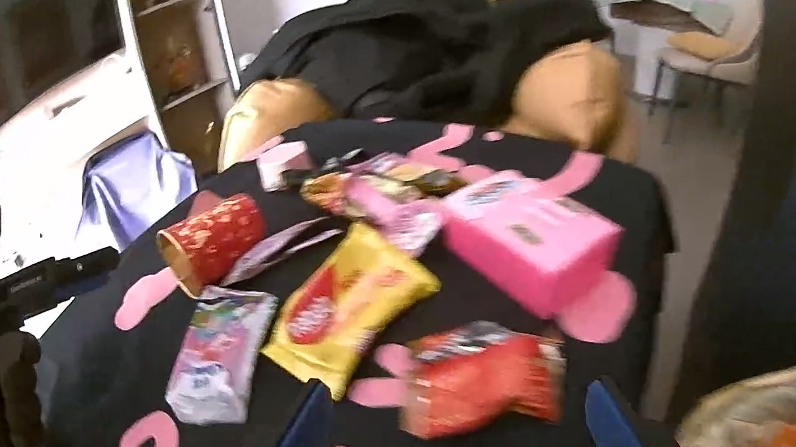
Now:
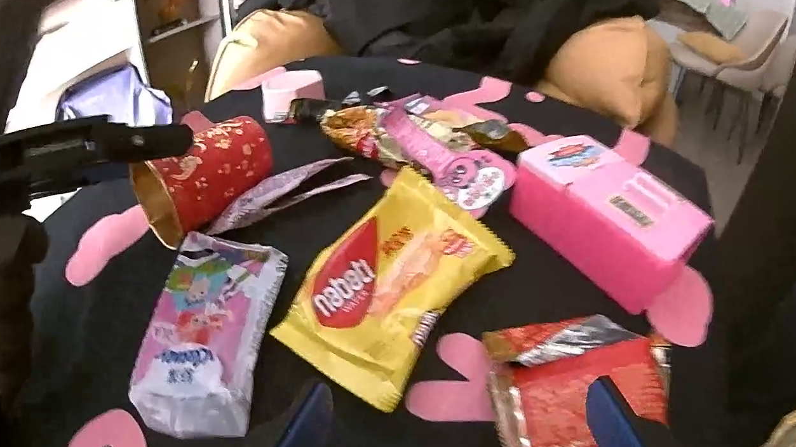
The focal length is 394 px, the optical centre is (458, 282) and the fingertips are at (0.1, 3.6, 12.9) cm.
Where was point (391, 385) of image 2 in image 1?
[339, 381]
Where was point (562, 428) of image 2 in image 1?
[454, 408]
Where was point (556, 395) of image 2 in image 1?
[451, 385]
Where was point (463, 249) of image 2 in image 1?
[399, 281]
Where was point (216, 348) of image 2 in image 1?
[226, 363]
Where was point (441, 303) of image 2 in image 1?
[380, 322]
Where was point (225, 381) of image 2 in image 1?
[231, 385]
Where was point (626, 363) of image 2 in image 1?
[508, 357]
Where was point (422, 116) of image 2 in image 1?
[382, 175]
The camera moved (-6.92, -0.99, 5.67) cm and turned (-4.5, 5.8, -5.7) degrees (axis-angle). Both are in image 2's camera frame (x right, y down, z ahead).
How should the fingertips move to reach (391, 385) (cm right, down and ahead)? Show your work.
In image 1: (339, 381)
Lens distortion: too large to triangulate
Depth ≈ 15.4 cm
Right of the camera ≈ -2.7 cm
Down from the camera ≈ 4.2 cm
From the fingertips = (right, down, depth) - fingertips = (-2.7, 4.2, 15.4) - (0.1, 3.6, 12.9) = (-2.8, 0.6, 2.5) cm
Between the fingers? no
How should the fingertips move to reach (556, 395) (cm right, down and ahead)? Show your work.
In image 1: (451, 385)
Lens distortion: small
Without the rotation = (451, 385) rotated by (4.5, -5.8, 5.7) degrees = (403, 350)
Parallax in x = 403 - 556 = -153 px
Pixels from centre = 403 - 458 = -55 px
Depth = (focal length * move right - pixels from centre * move ahead) / parallax = (394 * (-6.92) - (-55) * 5.67) / (-153) = (-2726.48 - (-311.85)) / (-153) = -2414.63 / (-153) = 15.8 cm
Right of the camera ≈ 4.1 cm
Down from the camera ≈ 4.8 cm
From the fingertips = (right, down, depth) - fingertips = (4.1, 4.8, 15.8) - (0.1, 3.6, 12.9) = (4.0, 1.2, 2.9) cm
Between the fingers? no
